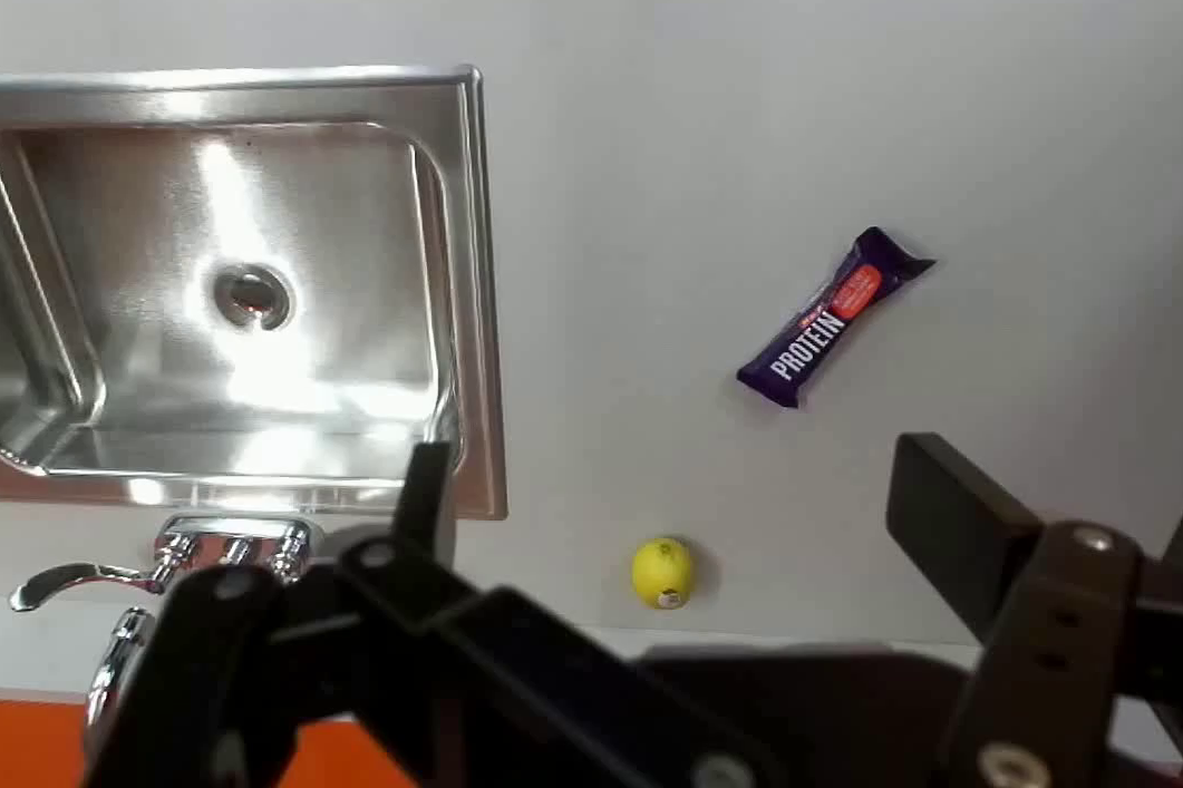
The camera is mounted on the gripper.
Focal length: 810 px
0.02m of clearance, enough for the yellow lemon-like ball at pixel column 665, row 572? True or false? False.
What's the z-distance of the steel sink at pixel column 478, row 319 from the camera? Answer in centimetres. 59.7cm.
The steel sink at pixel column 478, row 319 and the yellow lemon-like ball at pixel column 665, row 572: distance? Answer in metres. 0.263m.
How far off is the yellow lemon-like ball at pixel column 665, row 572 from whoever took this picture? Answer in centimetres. 67.0cm.
